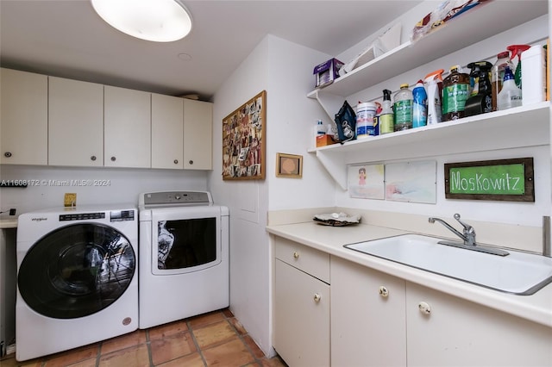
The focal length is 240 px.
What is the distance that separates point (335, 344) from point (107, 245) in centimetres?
172

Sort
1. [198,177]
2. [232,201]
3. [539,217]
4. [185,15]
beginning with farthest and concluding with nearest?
[198,177]
[232,201]
[185,15]
[539,217]

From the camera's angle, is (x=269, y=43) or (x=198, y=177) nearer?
(x=269, y=43)

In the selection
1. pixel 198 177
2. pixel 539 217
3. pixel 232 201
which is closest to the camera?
pixel 539 217

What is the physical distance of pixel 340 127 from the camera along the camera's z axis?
1.56 metres

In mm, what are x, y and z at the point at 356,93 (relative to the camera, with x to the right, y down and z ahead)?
(611, -683, 1818)

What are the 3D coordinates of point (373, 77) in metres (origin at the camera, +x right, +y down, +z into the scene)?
(0.63, -0.68, 1.53)

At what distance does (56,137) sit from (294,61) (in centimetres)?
210

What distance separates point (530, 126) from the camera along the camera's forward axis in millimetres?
1006

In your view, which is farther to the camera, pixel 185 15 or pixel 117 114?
pixel 117 114

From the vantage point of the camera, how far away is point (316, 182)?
1853mm

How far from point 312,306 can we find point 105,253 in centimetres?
157

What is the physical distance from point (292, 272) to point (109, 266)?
1.40 metres

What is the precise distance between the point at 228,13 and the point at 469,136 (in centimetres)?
150

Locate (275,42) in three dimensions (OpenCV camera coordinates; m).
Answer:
(0.00, -0.98, 1.67)

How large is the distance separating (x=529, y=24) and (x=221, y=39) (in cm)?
165

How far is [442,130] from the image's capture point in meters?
1.11

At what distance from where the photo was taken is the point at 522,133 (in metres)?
1.03

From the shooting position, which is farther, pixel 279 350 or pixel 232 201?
pixel 232 201

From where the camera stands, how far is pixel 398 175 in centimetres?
153

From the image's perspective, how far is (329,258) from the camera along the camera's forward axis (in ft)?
3.94

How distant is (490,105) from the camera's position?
0.96 meters

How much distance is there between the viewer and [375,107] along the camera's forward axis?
142 cm
